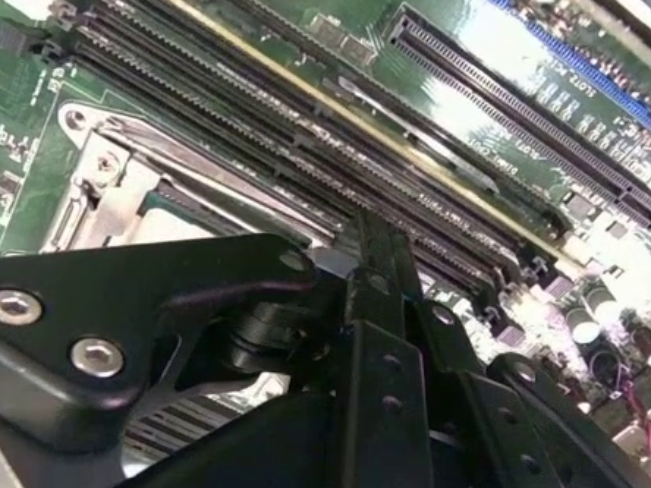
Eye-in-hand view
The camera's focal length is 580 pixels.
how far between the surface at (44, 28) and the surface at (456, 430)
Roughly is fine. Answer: 13 centimetres
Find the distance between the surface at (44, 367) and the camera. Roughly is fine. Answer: 7 centimetres
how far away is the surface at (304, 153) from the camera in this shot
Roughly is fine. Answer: 16 centimetres
